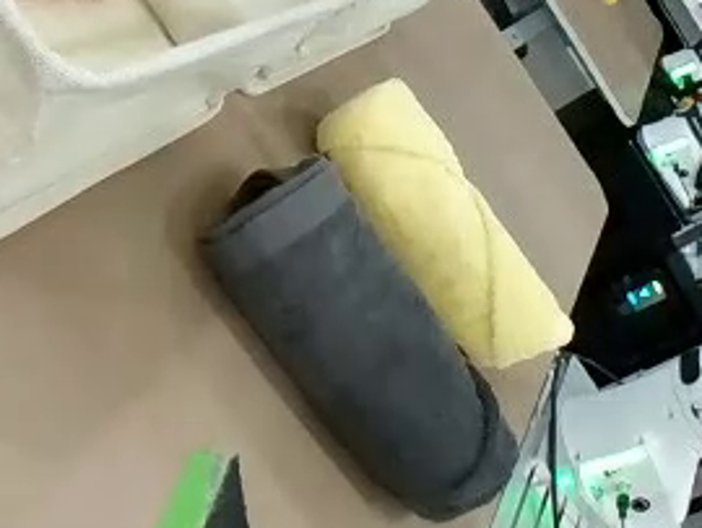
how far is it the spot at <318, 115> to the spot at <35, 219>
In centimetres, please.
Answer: 29.1cm.
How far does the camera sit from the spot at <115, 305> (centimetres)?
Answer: 44.6cm.
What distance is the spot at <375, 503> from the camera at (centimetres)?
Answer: 52.5cm.
